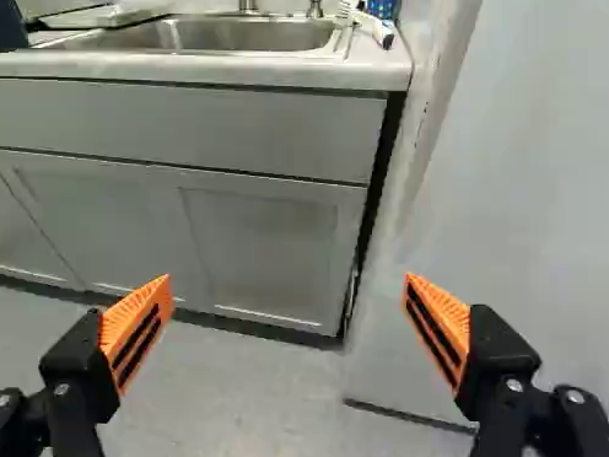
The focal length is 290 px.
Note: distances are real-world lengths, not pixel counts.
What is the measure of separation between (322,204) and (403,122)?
0.727 ft

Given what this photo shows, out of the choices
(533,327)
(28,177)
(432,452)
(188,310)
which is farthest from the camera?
(188,310)

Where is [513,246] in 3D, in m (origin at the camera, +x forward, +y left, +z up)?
(0.369, -0.251, -0.022)

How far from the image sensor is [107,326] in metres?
0.13

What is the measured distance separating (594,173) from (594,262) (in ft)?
0.39

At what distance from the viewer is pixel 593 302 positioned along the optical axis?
0.39 meters

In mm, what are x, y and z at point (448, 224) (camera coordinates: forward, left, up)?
(369, -175, 5)

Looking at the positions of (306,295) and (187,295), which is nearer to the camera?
(306,295)

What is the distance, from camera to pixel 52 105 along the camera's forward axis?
0.53 m

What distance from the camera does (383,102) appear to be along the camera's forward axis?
1.484 feet

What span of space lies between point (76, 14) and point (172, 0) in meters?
0.28

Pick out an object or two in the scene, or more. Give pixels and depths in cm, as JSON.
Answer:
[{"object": "bench", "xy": [200, 66], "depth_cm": 45.6}]

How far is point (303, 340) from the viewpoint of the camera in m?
0.94

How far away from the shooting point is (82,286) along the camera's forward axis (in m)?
0.90

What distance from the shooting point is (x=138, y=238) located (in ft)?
2.40

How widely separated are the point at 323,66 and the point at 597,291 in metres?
0.46

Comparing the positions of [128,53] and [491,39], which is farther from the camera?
[128,53]

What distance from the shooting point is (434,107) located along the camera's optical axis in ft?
1.01
